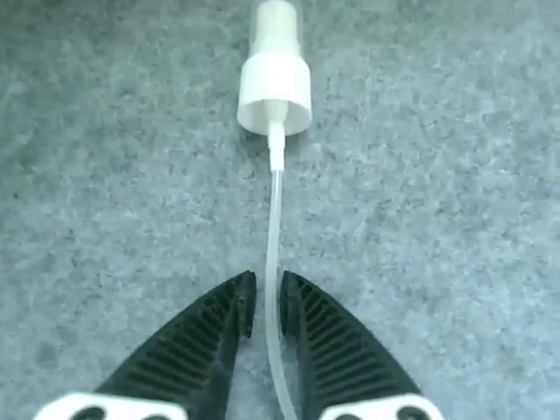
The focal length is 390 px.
* **distance camera to point [465, 89]:** 13 centimeters
* **camera-to-point [5, 56] distance:** 14 centimeters
* **distance point [488, 262] to point [519, 41]:** 8 centimeters
* **point [237, 192] camera depth:** 13 centimeters
* **point [88, 175] distance from point [237, 192]:** 5 centimeters
* **distance from point [301, 95] to point [5, 56]:** 11 centimeters
